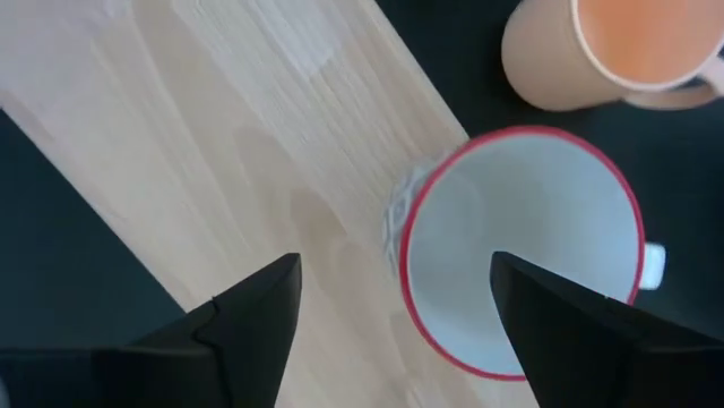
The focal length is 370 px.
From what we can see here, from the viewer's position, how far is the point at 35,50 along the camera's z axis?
0.197 m

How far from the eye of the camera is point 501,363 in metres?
0.124

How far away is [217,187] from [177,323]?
0.157 meters

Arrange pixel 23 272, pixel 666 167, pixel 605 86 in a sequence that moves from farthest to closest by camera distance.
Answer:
pixel 666 167
pixel 23 272
pixel 605 86

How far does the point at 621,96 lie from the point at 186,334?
0.776 feet

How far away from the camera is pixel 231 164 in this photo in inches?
8.29

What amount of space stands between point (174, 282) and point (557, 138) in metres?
0.207

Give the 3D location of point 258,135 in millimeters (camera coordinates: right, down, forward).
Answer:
(-61, -42, 211)

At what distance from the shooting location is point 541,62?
21.7 cm

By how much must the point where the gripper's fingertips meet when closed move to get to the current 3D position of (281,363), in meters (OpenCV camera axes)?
(-0.030, 0.018, -0.022)

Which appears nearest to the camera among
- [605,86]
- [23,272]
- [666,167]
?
[605,86]

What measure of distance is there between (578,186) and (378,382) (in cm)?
16.5

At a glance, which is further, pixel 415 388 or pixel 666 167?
pixel 666 167

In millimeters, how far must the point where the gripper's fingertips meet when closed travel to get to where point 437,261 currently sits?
120

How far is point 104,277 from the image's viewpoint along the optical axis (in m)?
0.218

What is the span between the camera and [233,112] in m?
0.209

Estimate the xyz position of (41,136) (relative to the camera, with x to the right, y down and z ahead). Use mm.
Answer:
(-179, -39, 200)

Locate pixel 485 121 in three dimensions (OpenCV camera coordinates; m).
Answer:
(0.089, -0.063, 0.268)

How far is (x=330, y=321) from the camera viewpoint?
22.2 cm

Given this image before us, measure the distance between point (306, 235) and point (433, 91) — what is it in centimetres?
11.5

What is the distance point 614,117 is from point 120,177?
0.342m

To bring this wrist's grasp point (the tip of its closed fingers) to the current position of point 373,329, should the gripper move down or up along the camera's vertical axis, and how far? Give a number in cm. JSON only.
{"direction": "down", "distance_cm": 5.6}

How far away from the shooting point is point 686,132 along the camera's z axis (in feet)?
0.938

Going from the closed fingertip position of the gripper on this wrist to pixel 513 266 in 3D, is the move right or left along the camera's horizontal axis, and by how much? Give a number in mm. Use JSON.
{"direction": "right", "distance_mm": 27}

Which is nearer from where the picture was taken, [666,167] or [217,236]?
[217,236]

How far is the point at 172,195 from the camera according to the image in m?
0.208
